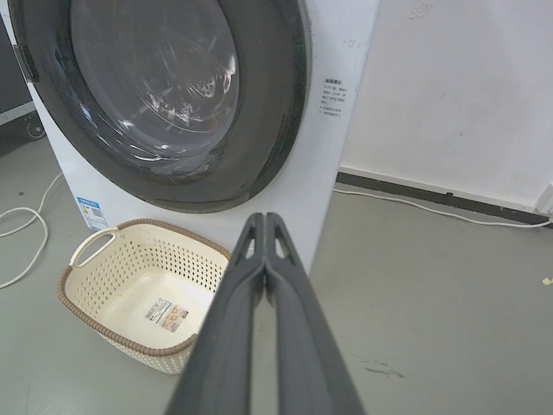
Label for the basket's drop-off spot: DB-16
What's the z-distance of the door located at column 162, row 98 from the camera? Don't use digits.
forty-eight centimetres
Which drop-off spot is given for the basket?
Spot DB-16
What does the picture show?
A gripper points down at a cream basket on a grey floor in front of a white front-loading washing machine.
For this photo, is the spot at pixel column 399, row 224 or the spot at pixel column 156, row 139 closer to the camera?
the spot at pixel column 156, row 139
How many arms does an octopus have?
An octopus has eight arms.
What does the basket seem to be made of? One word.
Plastic
